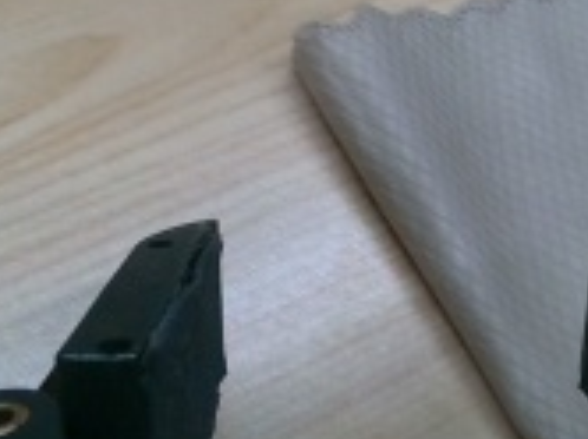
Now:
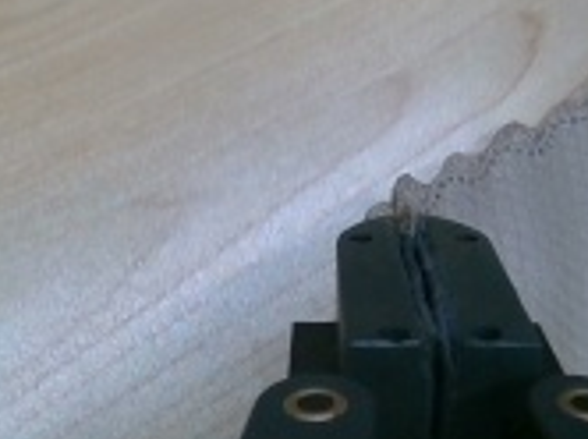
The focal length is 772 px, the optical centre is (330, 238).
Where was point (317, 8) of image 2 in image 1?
out of view
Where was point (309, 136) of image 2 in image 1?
out of view
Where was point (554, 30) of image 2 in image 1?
out of view
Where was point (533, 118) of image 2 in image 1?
out of view
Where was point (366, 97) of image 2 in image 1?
out of view
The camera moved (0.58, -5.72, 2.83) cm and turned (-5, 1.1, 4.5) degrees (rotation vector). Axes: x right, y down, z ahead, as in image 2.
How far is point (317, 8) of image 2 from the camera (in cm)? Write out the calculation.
In image 1: out of view, so can't triangulate
Depth by eye ~ 14.9 cm
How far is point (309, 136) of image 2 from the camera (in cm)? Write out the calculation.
In image 1: out of view, so can't triangulate
Depth by eye ~ 13.6 cm
